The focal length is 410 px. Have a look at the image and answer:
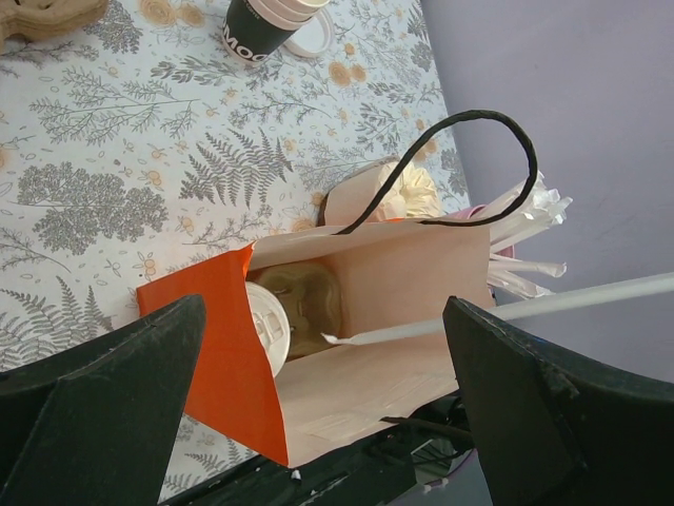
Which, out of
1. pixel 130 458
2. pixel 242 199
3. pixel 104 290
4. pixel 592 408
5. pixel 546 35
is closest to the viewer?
pixel 592 408

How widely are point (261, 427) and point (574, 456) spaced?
0.17 m

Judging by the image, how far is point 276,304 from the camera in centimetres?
33.2

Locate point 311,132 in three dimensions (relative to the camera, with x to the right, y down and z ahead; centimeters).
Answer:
(-2.4, -17.3, 57.4)

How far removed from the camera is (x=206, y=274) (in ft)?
0.81

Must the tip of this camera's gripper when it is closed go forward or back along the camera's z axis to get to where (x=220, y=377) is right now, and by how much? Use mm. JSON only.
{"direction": "forward", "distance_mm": 101}

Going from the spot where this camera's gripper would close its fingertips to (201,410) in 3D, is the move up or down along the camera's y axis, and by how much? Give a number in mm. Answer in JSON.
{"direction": "down", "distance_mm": 89}

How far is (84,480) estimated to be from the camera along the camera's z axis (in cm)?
7.8

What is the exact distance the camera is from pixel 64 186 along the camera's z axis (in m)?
0.39

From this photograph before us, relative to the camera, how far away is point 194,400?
296mm

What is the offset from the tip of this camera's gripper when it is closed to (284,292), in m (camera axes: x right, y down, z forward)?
(-0.049, 0.023, 0.323)

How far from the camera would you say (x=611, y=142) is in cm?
60.7

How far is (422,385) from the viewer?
0.940 feet

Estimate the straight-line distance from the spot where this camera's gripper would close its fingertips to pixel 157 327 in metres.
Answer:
0.06

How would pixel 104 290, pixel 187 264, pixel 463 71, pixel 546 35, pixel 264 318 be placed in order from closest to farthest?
pixel 264 318
pixel 104 290
pixel 187 264
pixel 546 35
pixel 463 71

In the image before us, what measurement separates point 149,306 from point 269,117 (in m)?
0.29

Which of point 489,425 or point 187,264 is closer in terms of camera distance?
point 489,425

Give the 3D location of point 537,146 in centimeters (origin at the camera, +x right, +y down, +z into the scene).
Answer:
(35.2, -18.7, 69.1)

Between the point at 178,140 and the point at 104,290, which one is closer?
the point at 104,290

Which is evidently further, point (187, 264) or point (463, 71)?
point (463, 71)

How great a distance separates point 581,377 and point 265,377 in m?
0.16

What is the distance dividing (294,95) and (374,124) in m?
0.14

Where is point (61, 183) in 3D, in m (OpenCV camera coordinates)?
(-0.256, -0.070, 0.391)

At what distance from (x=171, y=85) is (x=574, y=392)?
50.5 cm

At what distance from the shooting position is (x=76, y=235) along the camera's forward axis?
0.39m

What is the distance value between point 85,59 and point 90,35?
29 millimetres

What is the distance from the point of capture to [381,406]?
271mm
